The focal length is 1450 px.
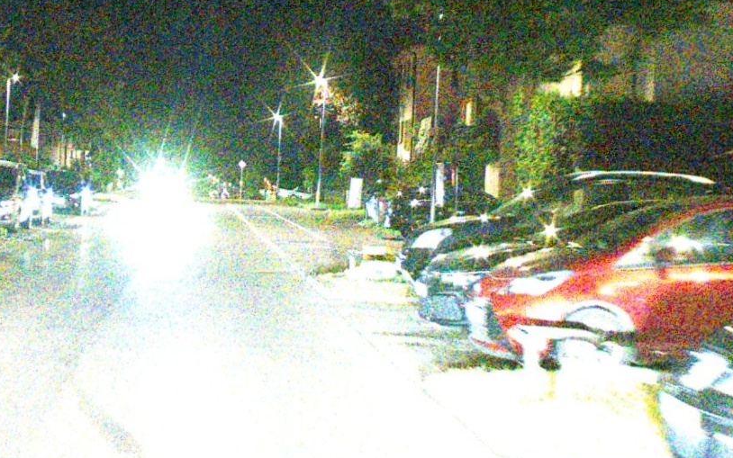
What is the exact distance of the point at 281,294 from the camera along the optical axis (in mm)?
19830

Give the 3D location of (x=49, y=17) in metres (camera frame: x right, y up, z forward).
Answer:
(-13.21, 8.41, 59.68)

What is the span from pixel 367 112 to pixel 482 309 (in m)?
62.5

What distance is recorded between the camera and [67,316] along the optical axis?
15622 mm

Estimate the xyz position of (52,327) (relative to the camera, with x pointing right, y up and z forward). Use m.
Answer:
(-3.20, -0.95, 14.67)

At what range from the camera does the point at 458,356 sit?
520 inches

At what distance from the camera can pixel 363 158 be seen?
2841 inches

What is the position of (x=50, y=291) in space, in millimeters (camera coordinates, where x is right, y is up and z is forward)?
(-4085, -782, 18631)

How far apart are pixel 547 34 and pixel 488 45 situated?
1.29m

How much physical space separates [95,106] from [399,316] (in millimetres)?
43981

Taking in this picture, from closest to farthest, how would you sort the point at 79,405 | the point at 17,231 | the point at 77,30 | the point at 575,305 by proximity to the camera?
the point at 79,405, the point at 575,305, the point at 17,231, the point at 77,30

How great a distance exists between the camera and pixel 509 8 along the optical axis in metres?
19.9

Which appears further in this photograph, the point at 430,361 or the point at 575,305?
the point at 430,361

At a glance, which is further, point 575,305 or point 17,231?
point 17,231

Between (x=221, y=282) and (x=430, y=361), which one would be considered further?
(x=221, y=282)

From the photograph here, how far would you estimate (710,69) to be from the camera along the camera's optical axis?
3788 cm

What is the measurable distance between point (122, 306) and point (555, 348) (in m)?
6.92

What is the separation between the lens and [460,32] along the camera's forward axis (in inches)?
878

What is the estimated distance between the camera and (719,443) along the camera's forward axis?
683 cm

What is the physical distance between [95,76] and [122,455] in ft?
167

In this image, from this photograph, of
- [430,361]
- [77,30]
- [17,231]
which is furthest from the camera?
[77,30]

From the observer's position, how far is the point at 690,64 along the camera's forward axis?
37.5m

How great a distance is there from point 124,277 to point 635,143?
1577 cm
